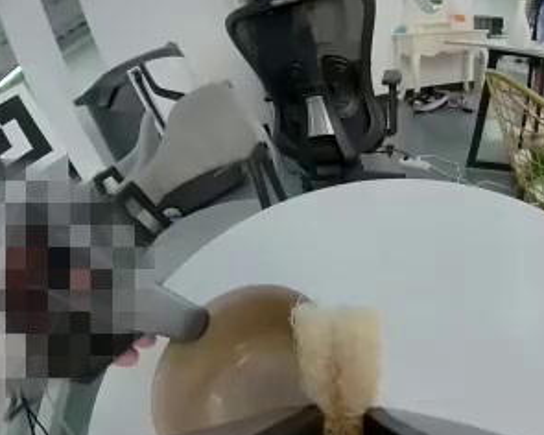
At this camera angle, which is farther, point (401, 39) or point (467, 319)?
point (401, 39)

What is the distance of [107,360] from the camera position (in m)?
0.16

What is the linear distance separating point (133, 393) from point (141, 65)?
1.88 m

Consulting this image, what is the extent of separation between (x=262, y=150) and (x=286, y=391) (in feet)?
2.13

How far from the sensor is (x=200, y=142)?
3.222 feet

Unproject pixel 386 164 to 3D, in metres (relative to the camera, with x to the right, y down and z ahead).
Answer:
(0.730, -0.367, 1.733)

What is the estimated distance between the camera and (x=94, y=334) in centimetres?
14.6

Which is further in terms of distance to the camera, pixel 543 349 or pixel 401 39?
pixel 401 39

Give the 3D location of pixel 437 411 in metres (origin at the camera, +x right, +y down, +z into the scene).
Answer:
(0.098, 0.119, 0.123)

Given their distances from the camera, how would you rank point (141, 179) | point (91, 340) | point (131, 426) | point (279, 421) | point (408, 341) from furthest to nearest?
point (141, 179)
point (131, 426)
point (408, 341)
point (91, 340)
point (279, 421)

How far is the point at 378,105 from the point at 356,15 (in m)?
0.37

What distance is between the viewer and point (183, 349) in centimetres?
17.5

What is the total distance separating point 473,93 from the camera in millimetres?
2651

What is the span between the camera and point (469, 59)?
8.790 feet

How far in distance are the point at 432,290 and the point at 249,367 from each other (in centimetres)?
15.5

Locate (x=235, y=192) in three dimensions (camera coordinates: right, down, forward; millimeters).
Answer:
(-266, -180, 2074)

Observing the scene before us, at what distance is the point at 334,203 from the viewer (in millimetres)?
323

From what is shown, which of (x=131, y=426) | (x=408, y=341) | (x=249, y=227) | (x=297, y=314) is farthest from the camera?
(x=249, y=227)

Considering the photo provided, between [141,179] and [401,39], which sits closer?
[141,179]

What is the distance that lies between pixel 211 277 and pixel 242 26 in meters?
0.99

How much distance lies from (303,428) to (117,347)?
0.444ft

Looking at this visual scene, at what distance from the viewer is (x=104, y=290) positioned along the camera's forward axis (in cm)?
14.1

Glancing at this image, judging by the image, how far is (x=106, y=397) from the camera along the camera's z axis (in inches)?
8.65
